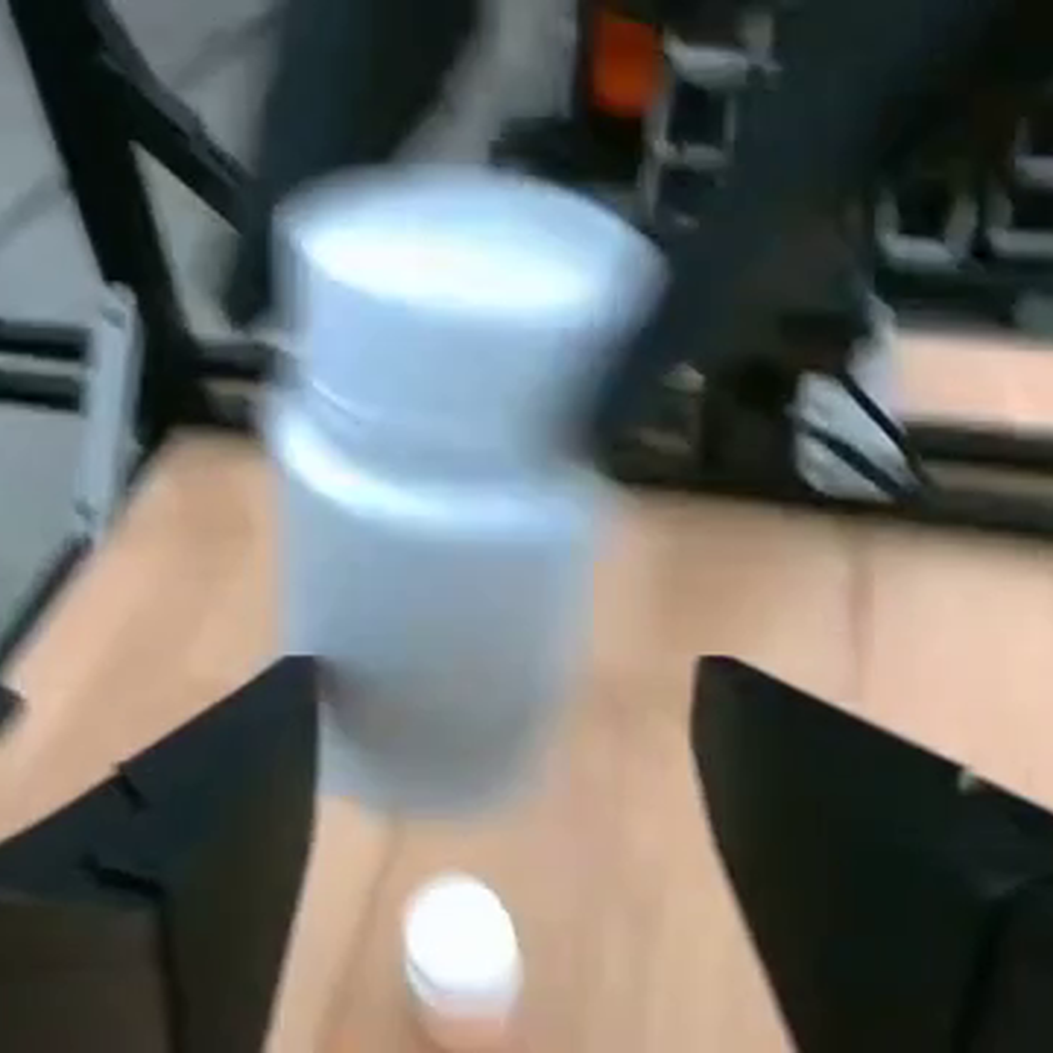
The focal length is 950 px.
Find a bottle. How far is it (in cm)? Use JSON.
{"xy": [469, 279], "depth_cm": 9.1}
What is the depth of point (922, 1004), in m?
0.066
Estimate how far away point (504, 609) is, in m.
0.101
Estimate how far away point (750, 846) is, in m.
0.091
